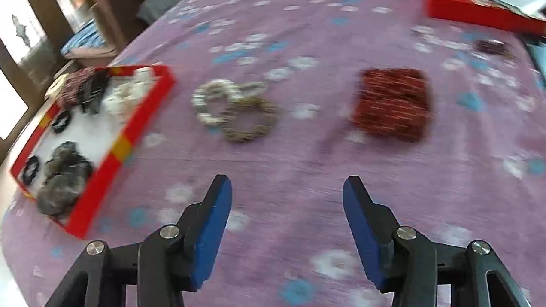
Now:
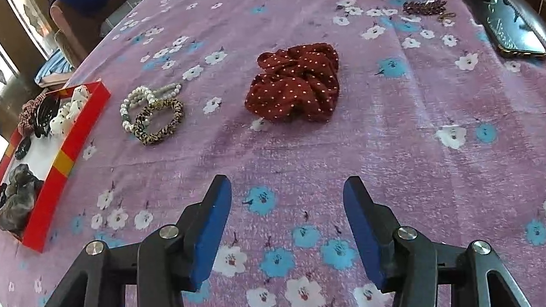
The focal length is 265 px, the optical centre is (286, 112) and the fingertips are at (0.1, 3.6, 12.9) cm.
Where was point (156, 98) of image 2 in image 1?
[241, 94]
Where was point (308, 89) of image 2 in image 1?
[410, 111]
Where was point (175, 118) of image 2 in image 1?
[265, 118]
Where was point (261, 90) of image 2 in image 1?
[369, 106]
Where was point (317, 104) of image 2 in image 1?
[418, 126]
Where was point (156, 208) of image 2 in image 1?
[250, 210]
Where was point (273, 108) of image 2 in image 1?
[378, 124]
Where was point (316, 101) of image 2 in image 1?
[416, 123]
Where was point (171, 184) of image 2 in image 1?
[267, 187]
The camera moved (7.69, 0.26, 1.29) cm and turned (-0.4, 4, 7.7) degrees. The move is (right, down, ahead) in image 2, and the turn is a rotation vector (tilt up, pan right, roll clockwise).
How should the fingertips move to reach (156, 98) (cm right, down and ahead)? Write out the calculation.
In image 1: (241, 94)
Lens distortion: too large to triangulate
Depth ≈ 29.7 cm
Right of the camera ≈ -16.0 cm
Down from the camera ≈ -1.8 cm
Offset = (right, down, depth) − fingertips = (-16.0, -1.8, 29.7) − (0.1, 3.6, 12.9) = (-16.1, -5.4, 16.8) cm
Between the fingers? no
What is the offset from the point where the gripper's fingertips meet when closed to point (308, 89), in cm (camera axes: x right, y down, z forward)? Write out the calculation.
In image 1: (410, 111)
Lens distortion: too large to triangulate
Depth ≈ 20.3 cm
Right of the camera = (x − centre x) × depth ÷ focal length = (308 − 286) × 20.3 ÷ 265 = 1.7 cm
Down from the camera = (y − centre y) × depth ÷ focal length = (89 − 112) × 20.3 ÷ 265 = -1.8 cm
Offset = (right, down, depth) − fingertips = (1.7, -1.8, 20.3) − (0.1, 3.6, 12.9) = (1.6, -5.4, 7.4) cm
Between the fingers? no
